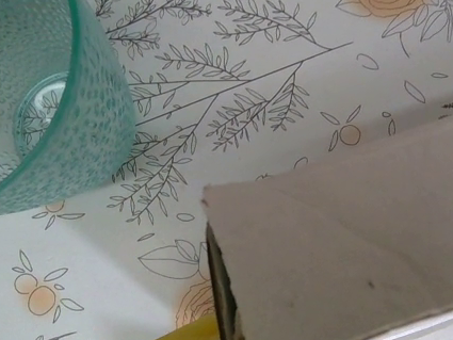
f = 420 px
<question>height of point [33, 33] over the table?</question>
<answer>approx. 3.2 centimeters</answer>
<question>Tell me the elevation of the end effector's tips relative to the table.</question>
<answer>approx. 8.5 centimeters</answer>
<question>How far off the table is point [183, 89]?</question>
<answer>approx. 0.0 centimeters</answer>
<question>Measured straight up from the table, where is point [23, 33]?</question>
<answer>approx. 3.3 centimeters</answer>
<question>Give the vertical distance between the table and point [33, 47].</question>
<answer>approx. 2.4 centimeters</answer>
